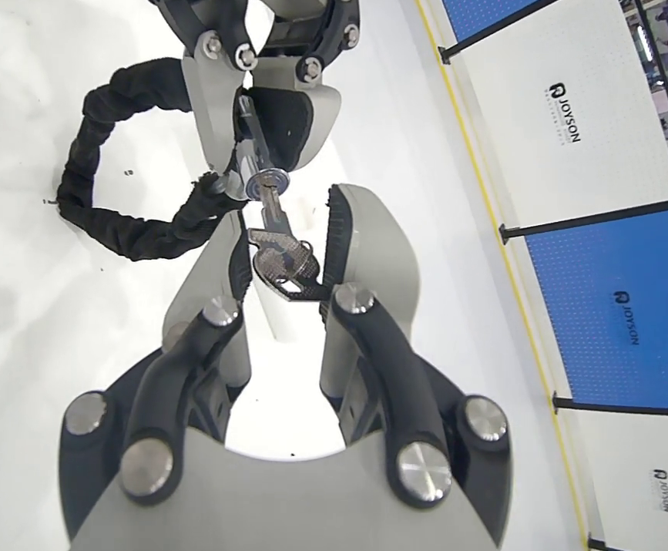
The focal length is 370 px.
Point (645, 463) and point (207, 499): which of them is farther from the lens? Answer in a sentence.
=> Of point (645, 463) and point (207, 499), the more distant from the viewpoint is point (645, 463).
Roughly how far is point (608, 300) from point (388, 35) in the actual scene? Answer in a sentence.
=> The distance of point (608, 300) from point (388, 35) is about 2.4 m.
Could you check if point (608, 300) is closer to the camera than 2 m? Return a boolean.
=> false
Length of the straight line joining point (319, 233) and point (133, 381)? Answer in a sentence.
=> The distance separating point (319, 233) and point (133, 381) is roughly 0.5 m.
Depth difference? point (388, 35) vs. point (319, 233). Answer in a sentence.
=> The front-to-back separation from point (319, 233) back to point (388, 35) is 1.5 m.
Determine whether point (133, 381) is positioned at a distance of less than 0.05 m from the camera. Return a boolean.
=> false
